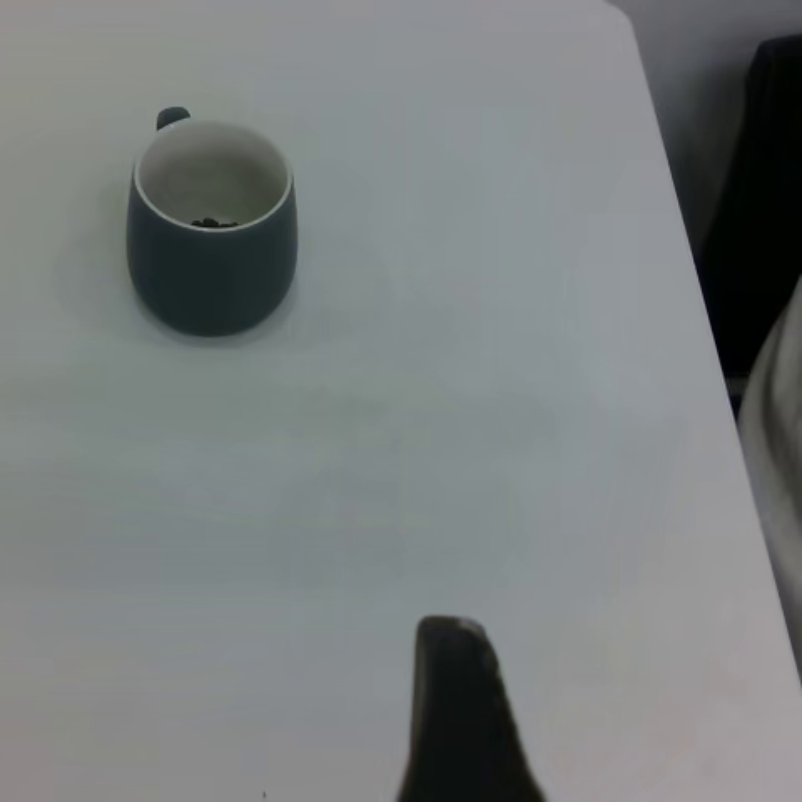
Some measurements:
**I'm about to grab the cup at [213, 204]. How wide is it? Tell me briefly.**
Approximately 8.6 centimeters.

**From this vantage point, how far off is the cup at [213, 204]? Tell me briefly.**
Roughly 57.4 centimeters from the viewpoint.

